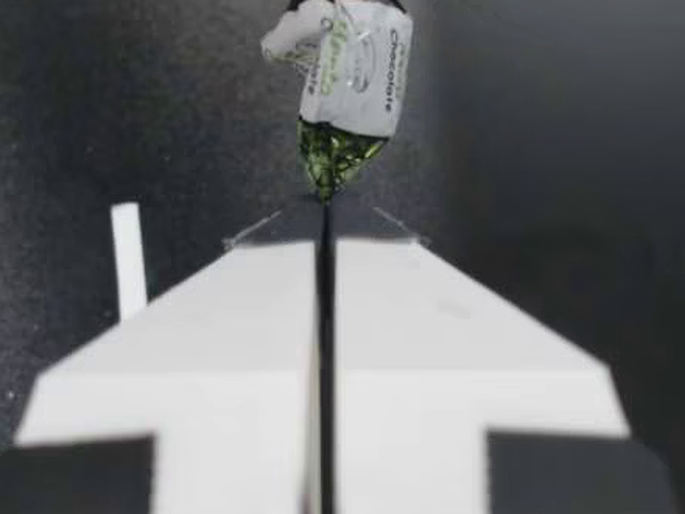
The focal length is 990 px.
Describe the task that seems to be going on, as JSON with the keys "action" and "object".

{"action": "picking up or placing", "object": "wrapped chocolate candy"}

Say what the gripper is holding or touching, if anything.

The tips of the gripper appear to be pinching or touching the green end of a wrapped candy.

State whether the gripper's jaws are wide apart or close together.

The jaws are close together, with only a narrow gap between them.

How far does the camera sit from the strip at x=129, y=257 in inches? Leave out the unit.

12.8

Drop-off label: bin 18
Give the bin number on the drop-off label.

The drop-off label gives bin 18.

